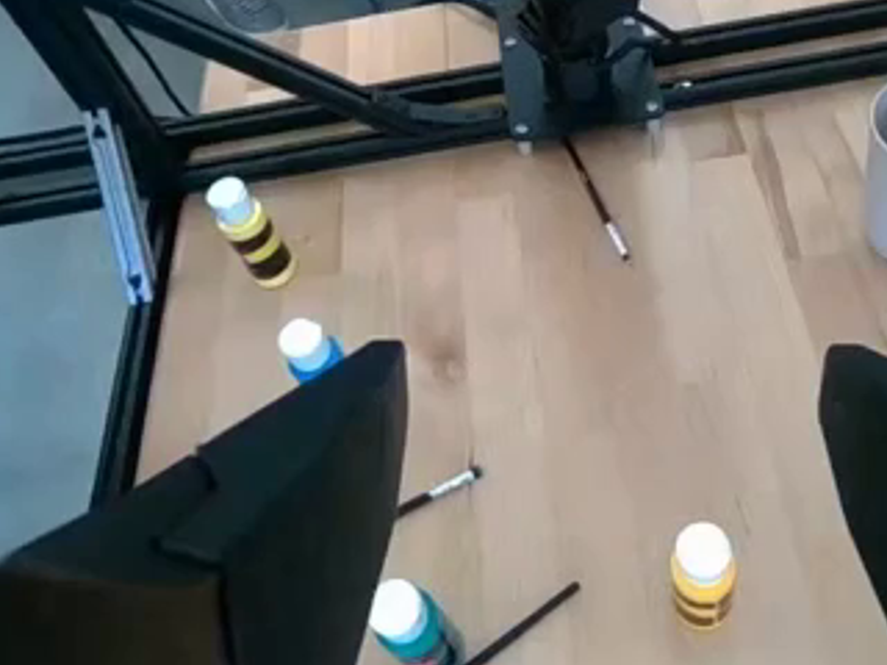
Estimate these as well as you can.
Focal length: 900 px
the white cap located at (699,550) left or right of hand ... right
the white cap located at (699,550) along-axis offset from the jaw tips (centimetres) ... 26
